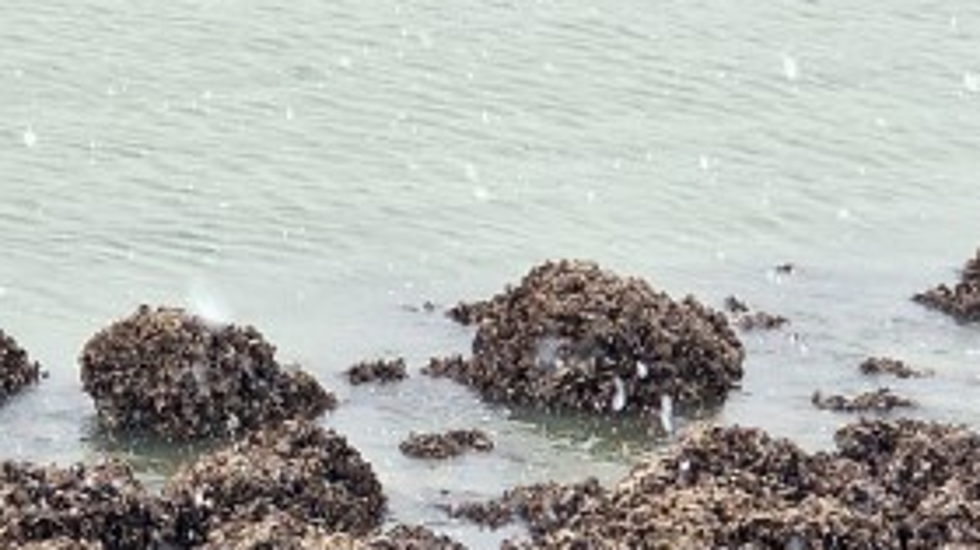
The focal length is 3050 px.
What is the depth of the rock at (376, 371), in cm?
1756.2
